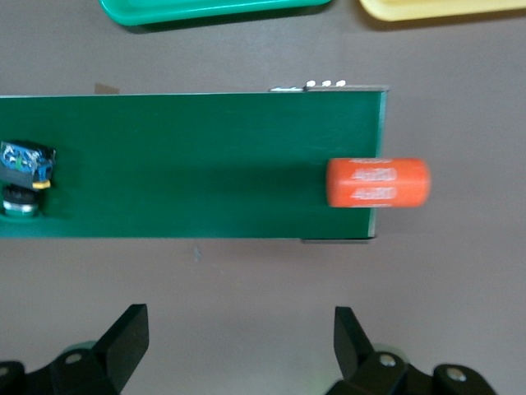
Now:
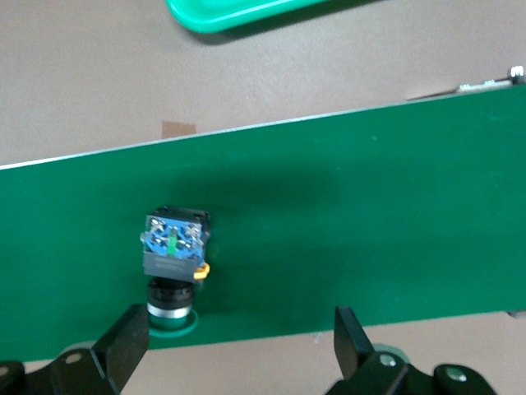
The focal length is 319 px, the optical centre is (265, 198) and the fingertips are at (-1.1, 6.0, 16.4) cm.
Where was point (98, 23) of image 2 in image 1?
[50, 3]
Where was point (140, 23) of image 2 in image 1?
[83, 8]
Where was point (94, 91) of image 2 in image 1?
[45, 52]
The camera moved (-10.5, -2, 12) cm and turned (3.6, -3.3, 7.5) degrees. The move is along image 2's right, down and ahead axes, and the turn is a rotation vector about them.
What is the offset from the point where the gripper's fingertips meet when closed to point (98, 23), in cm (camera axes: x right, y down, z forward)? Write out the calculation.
Match in image 1: (50, 3)
Lens distortion: small
Without the rotation = (50, 3) rotated by (-3.6, 3.3, -7.5) degrees = (62, 62)
Shift in y = 62 - 23 = 39 px
Pixels from centre = 62 - 198 = -136 px
Depth = (focal length × move down - pixels from centre × move ahead) / shift = (319 × (-2) - (-136) × 12) / 39 = (-638 - (-1632)) / 39 = 994 / 39 = 25.5 cm
Right of the camera ≈ -13.6 cm
Down from the camera ≈ -14.2 cm
Offset = (right, down, depth) - fingertips = (-13.6, -14.2, 25.5) - (-1.1, 6.0, 16.4) = (-12.5, -20.2, 9.1) cm
Between the fingers? no
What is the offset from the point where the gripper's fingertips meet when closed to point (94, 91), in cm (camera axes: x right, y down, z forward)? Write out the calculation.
Match in image 1: (45, 52)
Lens distortion: small
Without the rotation = (45, 52) rotated by (-3.6, 3.3, -7.5) degrees = (61, 107)
Shift in x = 61 - 94 = -33 px
Pixels from centre = 61 - 265 = -204 px
Depth = (focal length × move right - pixels from centre × move ahead) / shift = (319 × (-10.5) - (-204) × 12) / (-33) = (-3349.5 - (-2448)) / (-33) = -901.5 / (-33) = 27.3 cm
Right of the camera ≈ -14.8 cm
Down from the camera ≈ -9.3 cm
Offset = (right, down, depth) - fingertips = (-14.8, -9.3, 27.3) - (-1.1, 6.0, 16.4) = (-13.7, -15.3, 10.9) cm
Between the fingers? no
